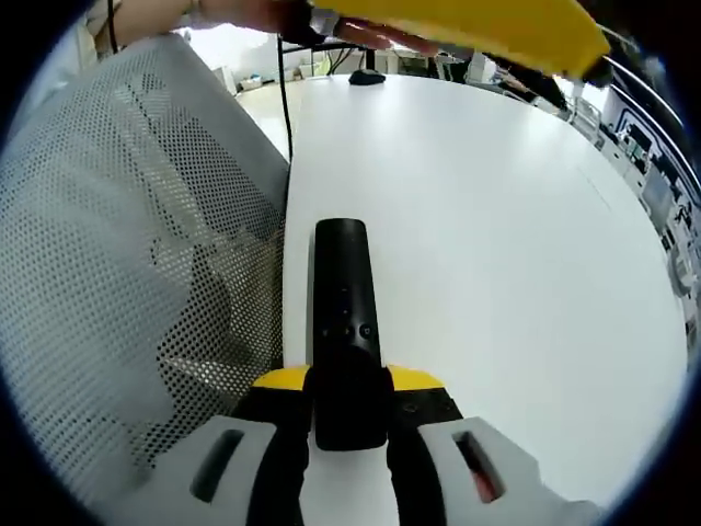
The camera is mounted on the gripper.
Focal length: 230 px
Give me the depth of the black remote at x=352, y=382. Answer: About 10.9 cm
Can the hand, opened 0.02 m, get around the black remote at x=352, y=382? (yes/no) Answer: No
